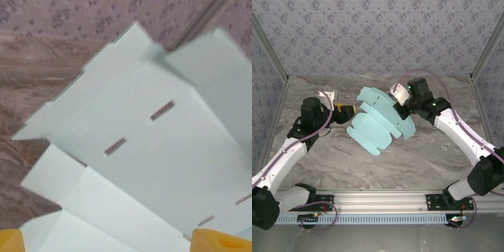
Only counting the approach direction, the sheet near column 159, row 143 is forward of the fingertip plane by 13.4 cm.
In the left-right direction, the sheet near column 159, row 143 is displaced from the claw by 4.1 cm to the right.
